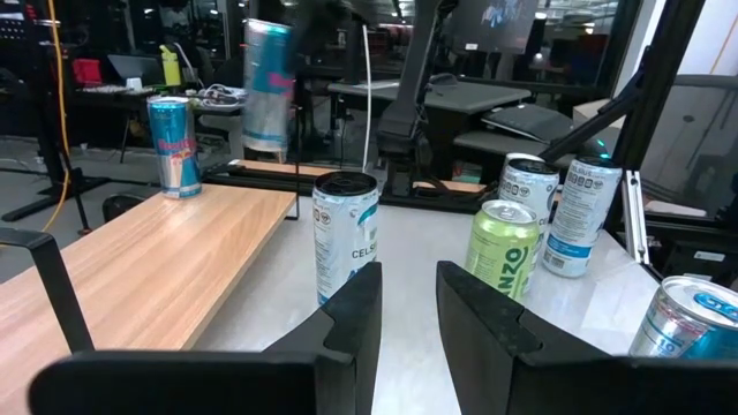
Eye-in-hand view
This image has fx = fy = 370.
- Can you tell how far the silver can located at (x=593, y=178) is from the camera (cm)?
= 43.4
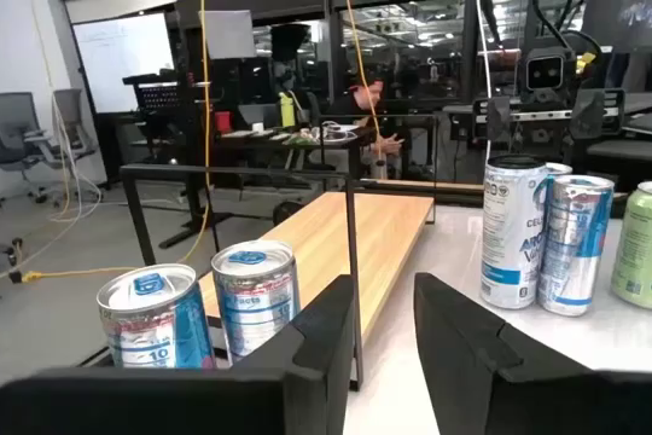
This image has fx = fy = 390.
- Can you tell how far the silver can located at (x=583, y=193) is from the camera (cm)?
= 35.4
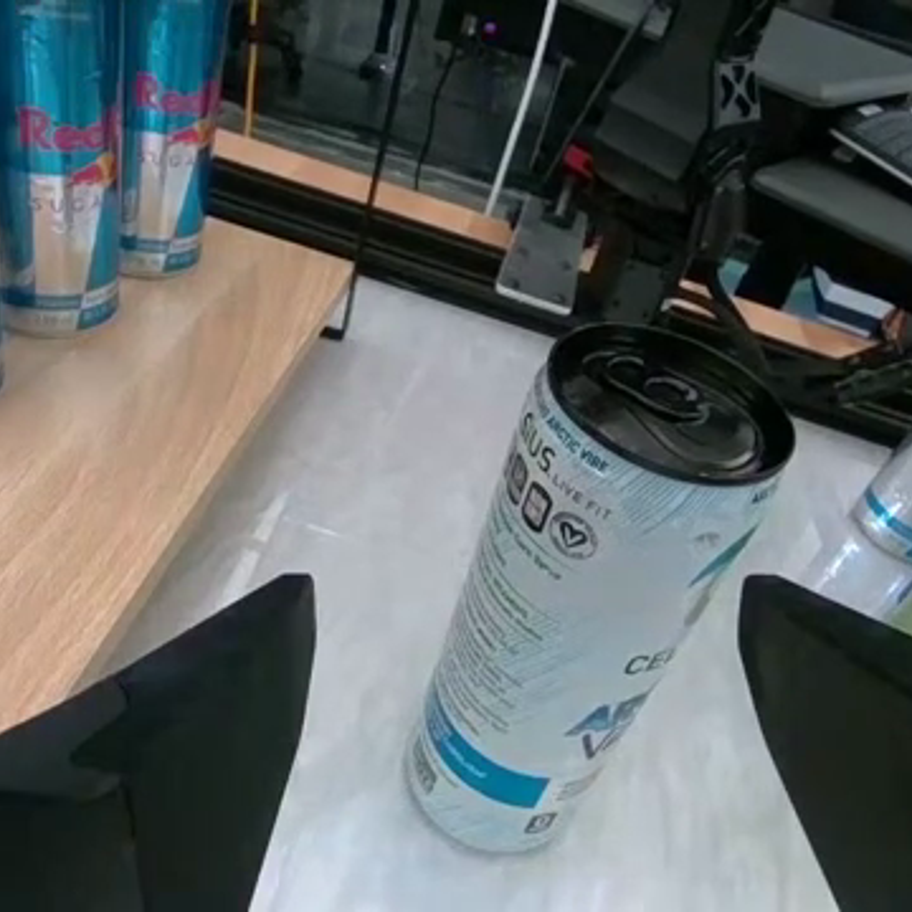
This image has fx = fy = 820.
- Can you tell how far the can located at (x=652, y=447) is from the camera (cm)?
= 15.7
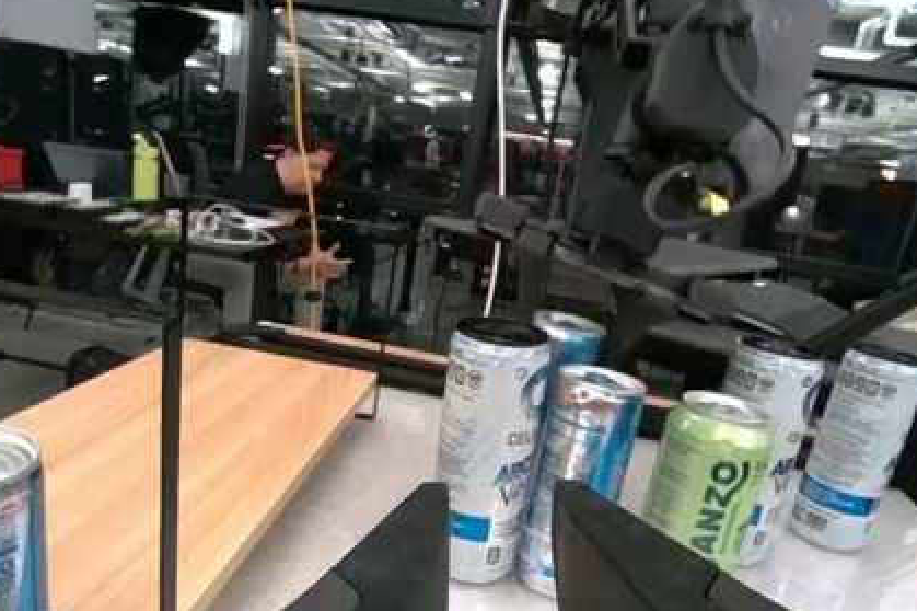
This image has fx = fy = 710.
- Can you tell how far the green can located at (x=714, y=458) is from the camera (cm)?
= 42.8
